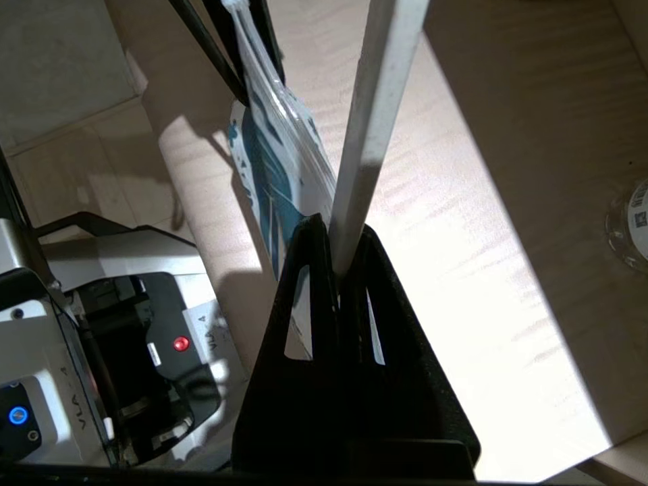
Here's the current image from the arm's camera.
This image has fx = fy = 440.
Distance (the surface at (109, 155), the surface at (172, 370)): 58.4 centimetres.
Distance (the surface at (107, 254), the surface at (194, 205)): 49.6 centimetres.
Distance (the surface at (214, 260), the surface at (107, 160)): 87.1 centimetres.
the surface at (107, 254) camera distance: 70.3 centimetres.
